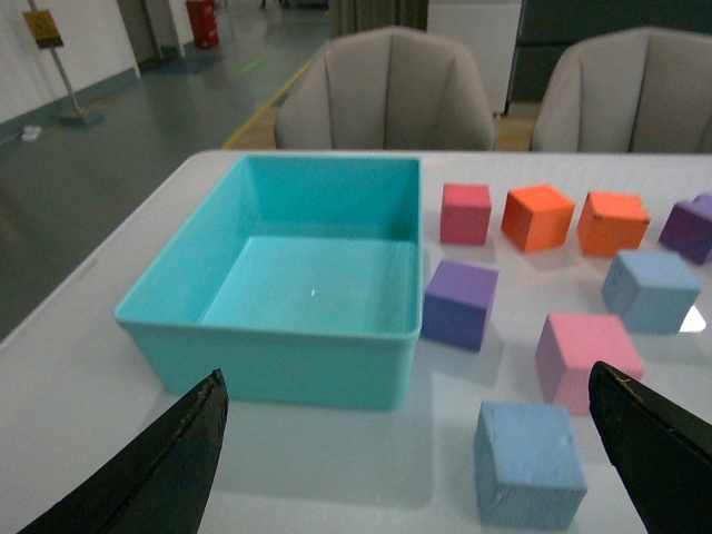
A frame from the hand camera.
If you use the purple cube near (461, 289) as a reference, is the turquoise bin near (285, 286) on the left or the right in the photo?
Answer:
Left.
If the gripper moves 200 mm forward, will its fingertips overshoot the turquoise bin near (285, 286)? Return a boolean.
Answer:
False
